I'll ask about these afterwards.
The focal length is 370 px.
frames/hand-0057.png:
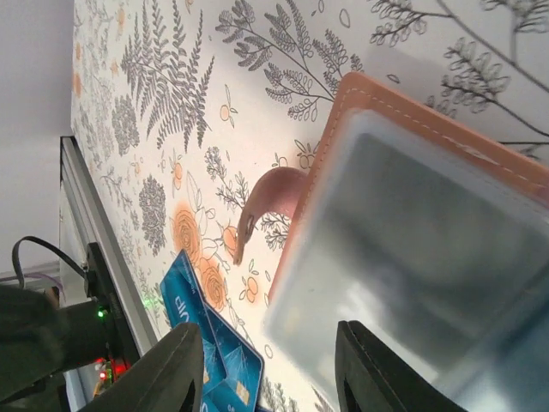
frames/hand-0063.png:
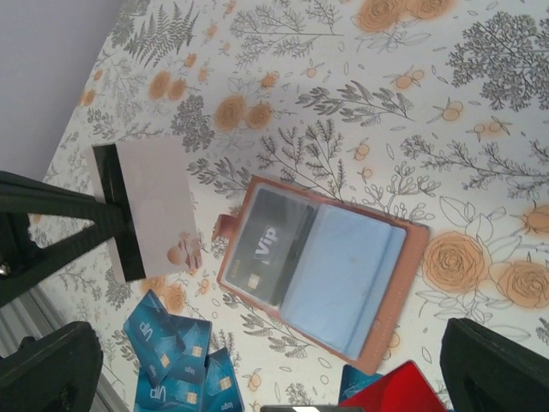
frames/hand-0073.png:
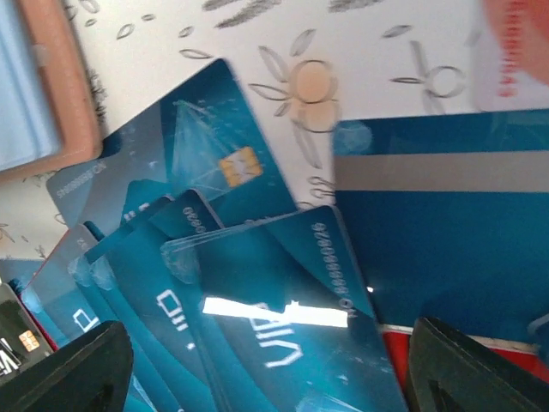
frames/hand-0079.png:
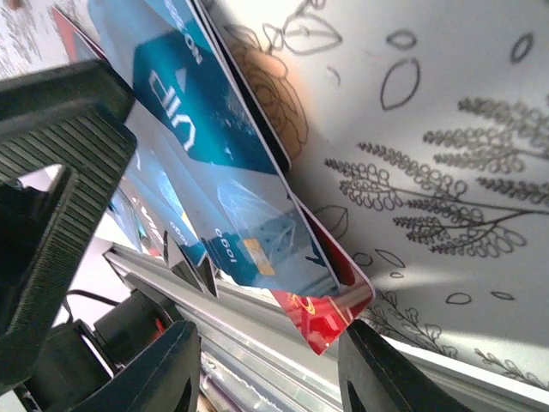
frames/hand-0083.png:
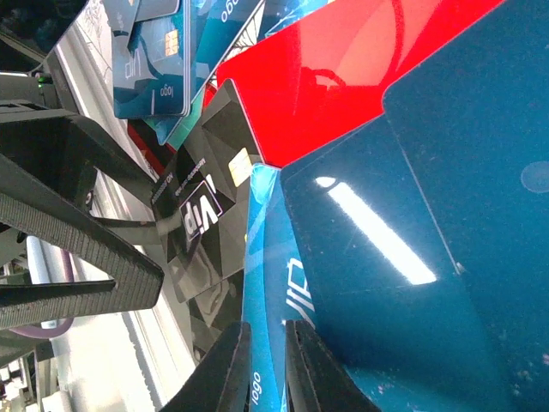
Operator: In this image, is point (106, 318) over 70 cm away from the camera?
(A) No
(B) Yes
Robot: A
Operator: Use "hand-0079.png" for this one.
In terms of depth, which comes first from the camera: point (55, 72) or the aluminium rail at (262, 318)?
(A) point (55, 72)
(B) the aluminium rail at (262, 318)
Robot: A
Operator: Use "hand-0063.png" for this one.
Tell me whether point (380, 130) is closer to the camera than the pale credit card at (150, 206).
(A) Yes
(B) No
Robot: B
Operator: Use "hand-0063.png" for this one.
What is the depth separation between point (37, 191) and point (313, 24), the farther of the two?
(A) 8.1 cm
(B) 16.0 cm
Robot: B
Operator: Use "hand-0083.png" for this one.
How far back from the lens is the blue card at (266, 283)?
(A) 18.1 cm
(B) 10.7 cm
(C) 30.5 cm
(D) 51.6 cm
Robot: B
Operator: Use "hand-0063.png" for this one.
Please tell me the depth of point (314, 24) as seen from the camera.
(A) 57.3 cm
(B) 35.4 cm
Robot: B
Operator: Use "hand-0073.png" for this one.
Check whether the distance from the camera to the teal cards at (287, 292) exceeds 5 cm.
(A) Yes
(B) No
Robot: A
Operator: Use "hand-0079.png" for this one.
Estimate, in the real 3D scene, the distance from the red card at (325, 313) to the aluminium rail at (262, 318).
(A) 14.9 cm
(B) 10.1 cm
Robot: B
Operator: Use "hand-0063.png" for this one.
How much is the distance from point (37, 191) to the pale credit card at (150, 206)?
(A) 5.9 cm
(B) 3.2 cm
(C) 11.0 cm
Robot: A
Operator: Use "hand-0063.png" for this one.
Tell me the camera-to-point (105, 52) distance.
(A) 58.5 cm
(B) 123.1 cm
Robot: A
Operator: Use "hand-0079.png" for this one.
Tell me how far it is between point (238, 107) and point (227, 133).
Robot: 0.8 cm
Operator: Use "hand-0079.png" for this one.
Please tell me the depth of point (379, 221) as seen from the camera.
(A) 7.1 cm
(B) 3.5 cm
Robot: A
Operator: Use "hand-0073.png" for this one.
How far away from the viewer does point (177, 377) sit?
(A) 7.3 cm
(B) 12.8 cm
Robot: B
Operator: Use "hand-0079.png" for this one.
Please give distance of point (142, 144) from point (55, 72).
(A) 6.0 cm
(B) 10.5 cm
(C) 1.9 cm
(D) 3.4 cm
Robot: D
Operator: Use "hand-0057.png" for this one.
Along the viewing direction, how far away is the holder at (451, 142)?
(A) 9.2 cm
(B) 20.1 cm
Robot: A
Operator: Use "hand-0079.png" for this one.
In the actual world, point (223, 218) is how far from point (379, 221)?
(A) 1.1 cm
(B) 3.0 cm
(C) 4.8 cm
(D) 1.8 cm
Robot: C
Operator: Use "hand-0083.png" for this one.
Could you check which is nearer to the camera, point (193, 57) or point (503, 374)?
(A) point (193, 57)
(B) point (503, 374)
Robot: B
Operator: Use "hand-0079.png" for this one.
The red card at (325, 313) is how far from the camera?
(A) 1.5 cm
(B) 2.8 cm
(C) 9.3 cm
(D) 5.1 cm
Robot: C
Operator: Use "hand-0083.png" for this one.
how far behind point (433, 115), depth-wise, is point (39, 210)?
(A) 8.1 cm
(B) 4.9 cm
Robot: B
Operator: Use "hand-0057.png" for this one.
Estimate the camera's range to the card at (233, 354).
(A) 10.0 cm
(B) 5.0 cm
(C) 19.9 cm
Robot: C
